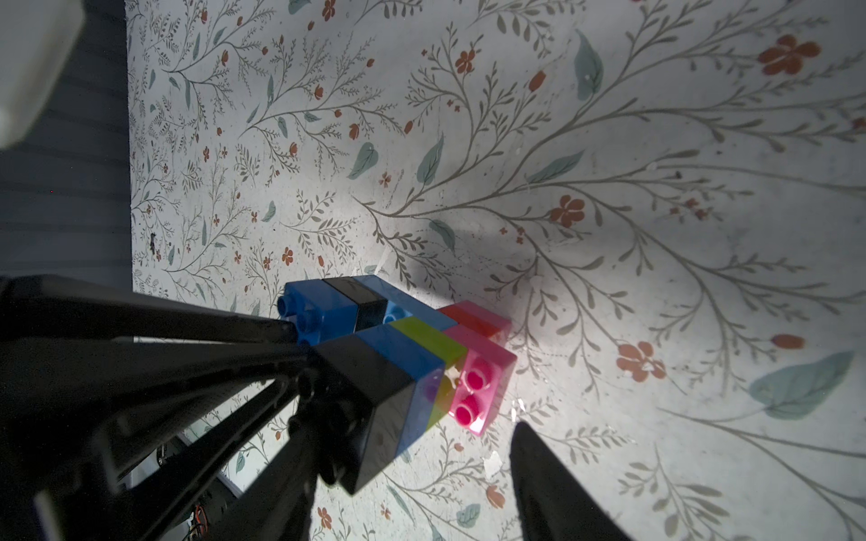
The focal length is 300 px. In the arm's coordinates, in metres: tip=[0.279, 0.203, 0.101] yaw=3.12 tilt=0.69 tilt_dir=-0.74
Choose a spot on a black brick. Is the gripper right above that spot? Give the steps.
Black brick: at (375, 407)
Where the gripper would land: (466, 394)
Error right in the image ≈ -0.005 m
Error up in the image ≈ 0.014 m, ignoring height (the point only appears below the landing spot because of the viewpoint)
Image right, in the arm's axes = (cos(yaw), sin(yaw)) = (cos(3.12), sin(3.12)) = (-1.000, 0.022)
Image up, in the arm's axes = (-sin(yaw), cos(yaw)) = (-0.022, -1.000)
Move = error right * image right + error up * image up = -0.005 * (-1.000, 0.022) + 0.014 * (-0.022, -1.000) = (0.005, -0.014) m
Goal = tip + move = (0.279, 0.203) + (0.005, -0.014) = (0.284, 0.189) m
Distance to move = sqrt(0.005^2 + (-0.014)^2) = 0.015 m
Lined up (within 0.02 m)? 0.015 < 0.02, so yes
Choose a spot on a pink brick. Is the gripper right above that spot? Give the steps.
Pink brick: at (477, 374)
Where the gripper would land: (466, 394)
Error right in the image ≈ 0.005 m
Error up in the image ≈ 0.008 m
Image right, in the arm's axes = (cos(yaw), sin(yaw)) = (cos(3.12), sin(3.12)) = (-1.000, 0.022)
Image up, in the arm's axes = (-sin(yaw), cos(yaw)) = (-0.022, -1.000)
Move = error right * image right + error up * image up = 0.005 * (-1.000, 0.022) + 0.008 * (-0.022, -1.000) = (-0.005, -0.008) m
Goal = tip + move = (0.279, 0.203) + (-0.005, -0.008) = (0.274, 0.195) m
Distance to move = sqrt((-0.005)^2 + (-0.008)^2) = 0.009 m
Lined up (within 0.02 m)? 0.009 < 0.02, so yes
